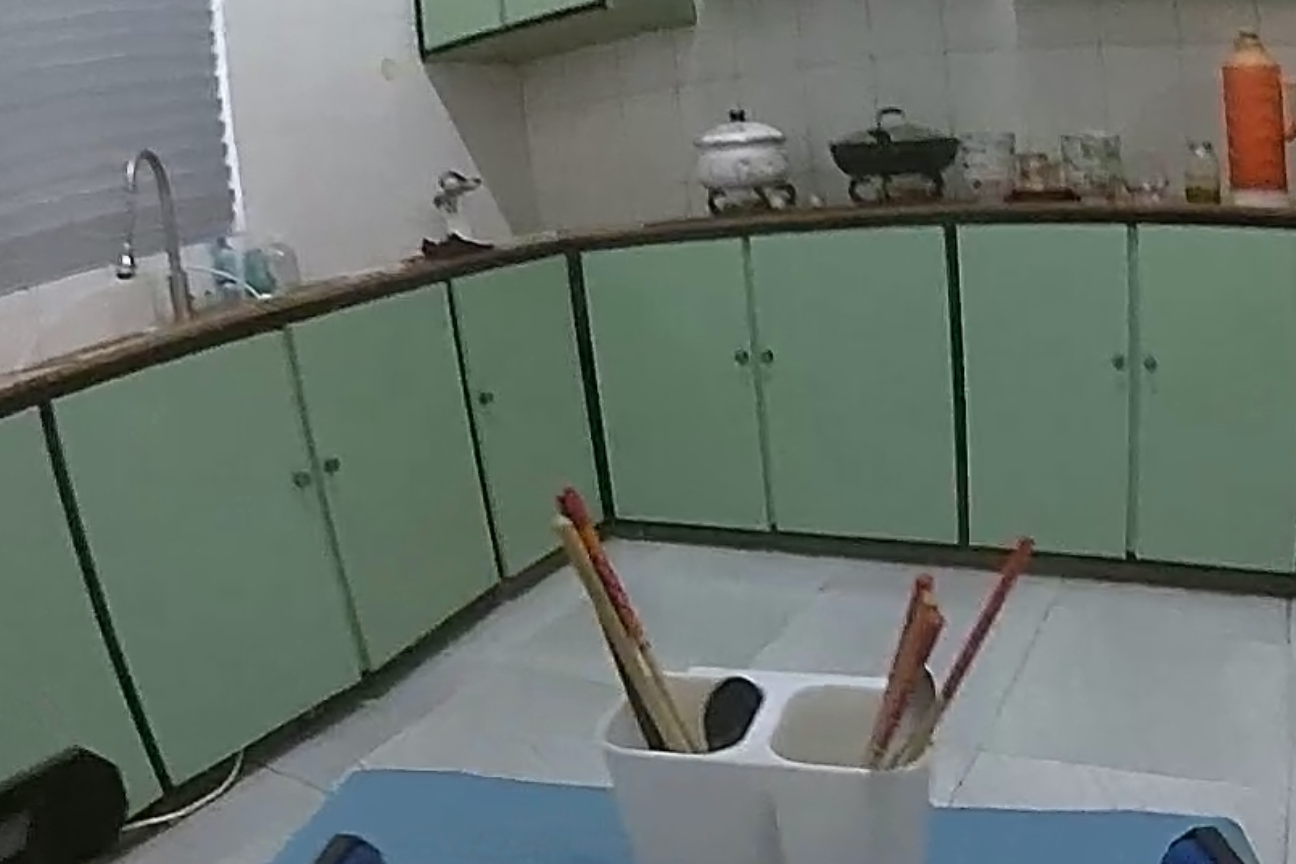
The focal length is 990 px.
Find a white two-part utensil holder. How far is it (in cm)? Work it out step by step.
Location: (751, 827)
Edges: (618, 805), (928, 822)
Size in the image = sqrt((928 - 618)^2 + (822 - 805)^2) = 310 px
Actual size: about 14.3 cm
Depth = focal length * actual size / size in the image = 990 * 14.3 / 310 = 45.7 cm
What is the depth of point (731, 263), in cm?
211.9
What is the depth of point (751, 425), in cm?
226.1
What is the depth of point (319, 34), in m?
2.055
